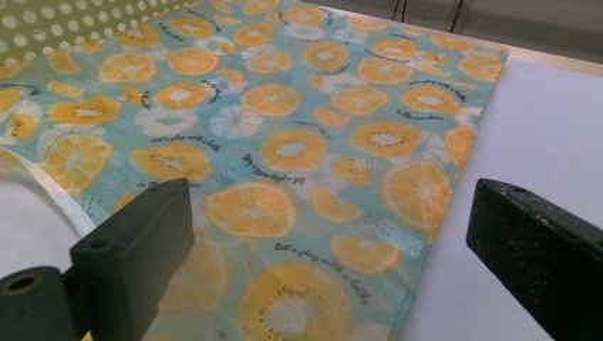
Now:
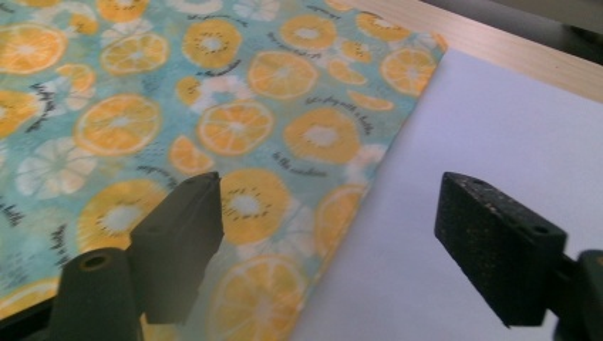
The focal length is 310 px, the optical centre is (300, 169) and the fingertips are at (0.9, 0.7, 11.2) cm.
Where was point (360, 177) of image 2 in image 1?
[468, 123]
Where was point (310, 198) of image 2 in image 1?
[437, 129]
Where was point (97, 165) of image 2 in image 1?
[263, 120]
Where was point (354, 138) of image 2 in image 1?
[454, 103]
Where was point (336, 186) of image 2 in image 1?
[453, 125]
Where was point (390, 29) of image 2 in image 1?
[459, 43]
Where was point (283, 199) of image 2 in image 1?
[415, 132]
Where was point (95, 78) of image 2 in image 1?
[244, 76]
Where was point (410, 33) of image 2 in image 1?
[476, 45]
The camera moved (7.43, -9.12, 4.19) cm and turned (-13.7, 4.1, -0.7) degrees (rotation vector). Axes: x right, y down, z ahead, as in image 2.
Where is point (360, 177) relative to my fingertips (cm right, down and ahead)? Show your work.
In image 1: (468, 123)
Lens distortion: small
With the camera's turn undone = (468, 123) rotated by (13.7, -4.1, 0.7) degrees = (451, 48)
Parallax in y = 48 - 177 = -129 px
Pixels from centre = 48 - 169 = -121 px
Depth = (focal length · move down - pixels from centre · move ahead) / parallax = (310 · (-9.12) - (-121) · 4.19) / (-129) = (-2827.2 - (-506.99)) / (-129) = -2320.21 / (-129) = 18.0 cm
Right of the camera = (x - centre x) · depth / focal length = (360 - 300) · 18.0 / 310 = 3.5 cm
Down from the camera = (y - centre y) · depth / focal length = (177 - 169) · 18.0 / 310 = 0.5 cm
From the fingertips = (right, down, depth) - fingertips = (3.5, 0.5, 18.0) - (0.9, 0.7, 11.2) = (2.6, -0.2, 6.8) cm
Between the fingers? no
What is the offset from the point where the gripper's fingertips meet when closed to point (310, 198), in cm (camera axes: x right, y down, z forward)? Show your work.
In image 1: (437, 129)
Lens distortion: small
With the camera's turn undone = (437, 129) rotated by (13.7, -4.1, 0.7) degrees = (419, 54)
Parallax in y = 54 - 198 = -144 px
Pixels from centre = 54 - 169 = -115 px
Depth = (focal length · move down - pixels from centre · move ahead) / parallax = (310 · (-9.12) - (-115) · 4.19) / (-144) = (-2827.2 - (-481.85)) / (-144) = -2345.35 / (-144) = 16.3 cm
Right of the camera = (x - centre x) · depth / focal length = (310 - 300) · 16.3 / 310 = 0.5 cm
Down from the camera = (y - centre y) · depth / focal length = (198 - 169) · 16.3 / 310 = 1.5 cm
From the fingertips = (right, down, depth) - fingertips = (0.5, 1.5, 16.3) - (0.9, 0.7, 11.2) = (-0.4, 0.8, 5.1) cm
Between the fingers? no
